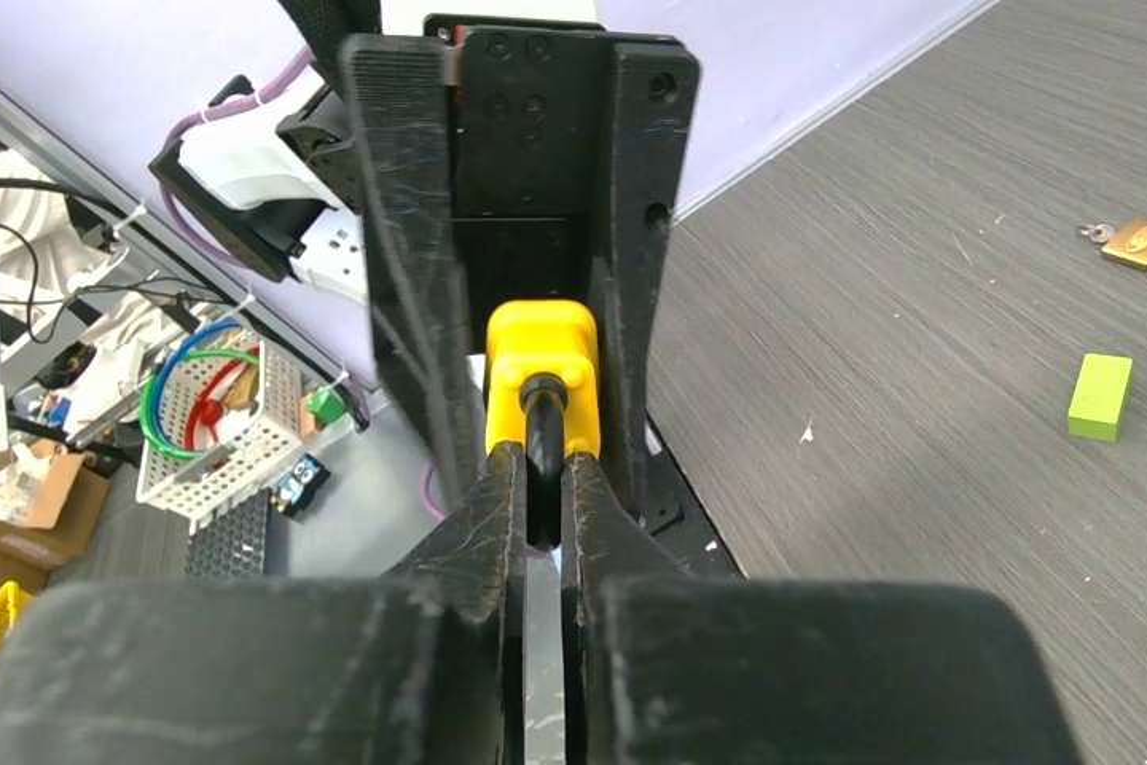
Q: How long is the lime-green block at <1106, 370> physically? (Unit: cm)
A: 5.5 centimetres
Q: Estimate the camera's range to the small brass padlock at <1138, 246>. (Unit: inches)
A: 19.0 inches
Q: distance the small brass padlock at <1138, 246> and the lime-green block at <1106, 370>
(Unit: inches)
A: 4.7 inches
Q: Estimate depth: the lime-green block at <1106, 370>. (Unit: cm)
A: 43.4 centimetres
